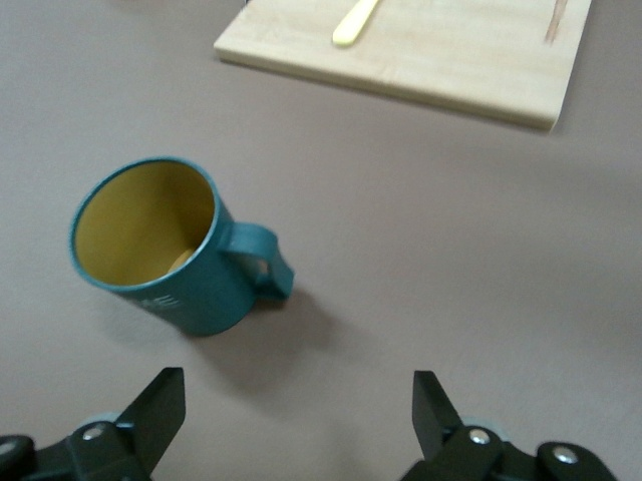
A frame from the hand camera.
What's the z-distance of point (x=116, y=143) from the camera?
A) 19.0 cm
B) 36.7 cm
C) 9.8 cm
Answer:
B) 36.7 cm
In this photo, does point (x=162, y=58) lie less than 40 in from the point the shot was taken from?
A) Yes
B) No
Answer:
A) Yes
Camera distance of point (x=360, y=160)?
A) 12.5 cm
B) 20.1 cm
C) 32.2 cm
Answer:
C) 32.2 cm
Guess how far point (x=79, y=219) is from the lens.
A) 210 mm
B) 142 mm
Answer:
A) 210 mm
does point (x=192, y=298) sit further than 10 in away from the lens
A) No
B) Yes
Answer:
A) No
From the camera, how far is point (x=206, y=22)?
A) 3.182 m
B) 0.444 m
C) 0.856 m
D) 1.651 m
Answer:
B) 0.444 m
